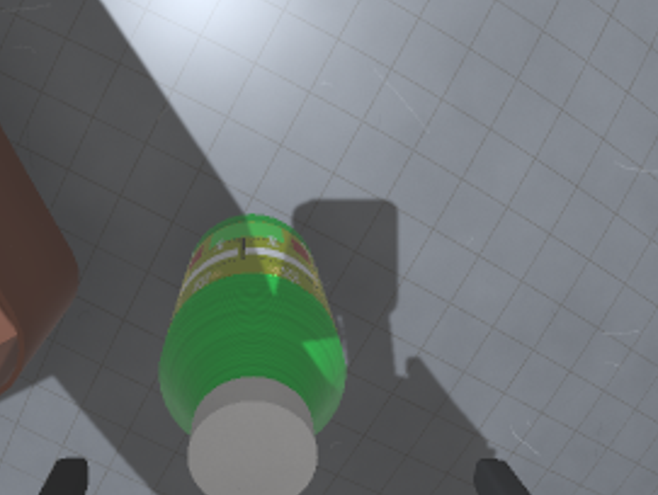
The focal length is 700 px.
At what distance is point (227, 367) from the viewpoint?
171 millimetres

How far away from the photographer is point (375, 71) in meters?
0.282

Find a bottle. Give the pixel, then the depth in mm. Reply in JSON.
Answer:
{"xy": [251, 362], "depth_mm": 171}

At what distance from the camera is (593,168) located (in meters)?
0.302

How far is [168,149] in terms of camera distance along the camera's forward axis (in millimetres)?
281

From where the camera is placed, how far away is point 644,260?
0.316 metres
